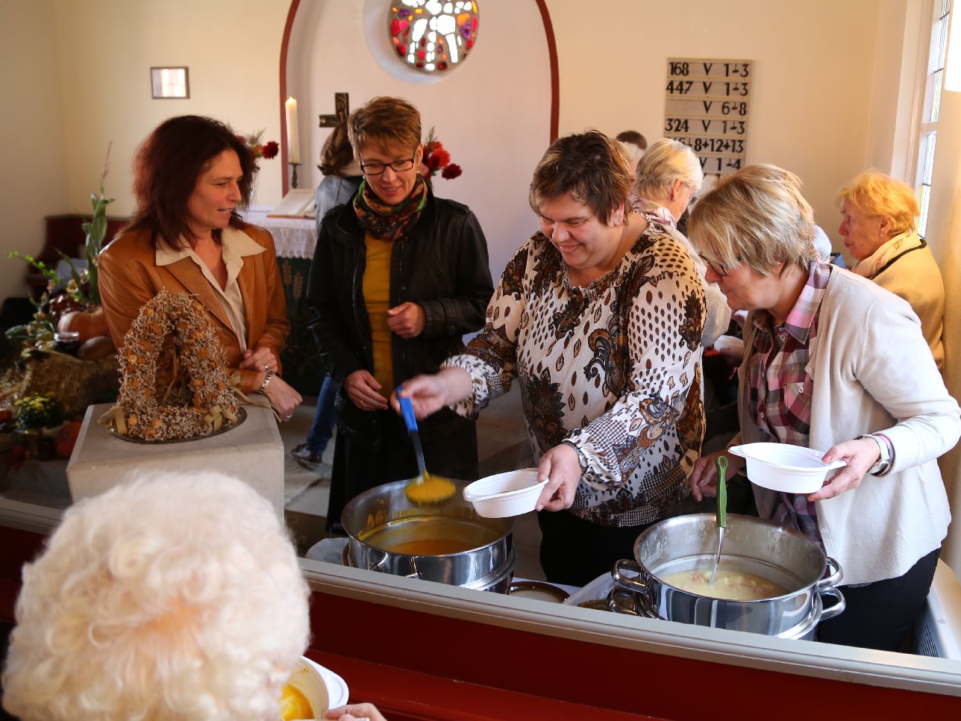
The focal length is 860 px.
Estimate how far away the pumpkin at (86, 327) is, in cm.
402.7
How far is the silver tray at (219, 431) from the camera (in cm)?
176.9
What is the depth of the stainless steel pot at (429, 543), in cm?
162.5
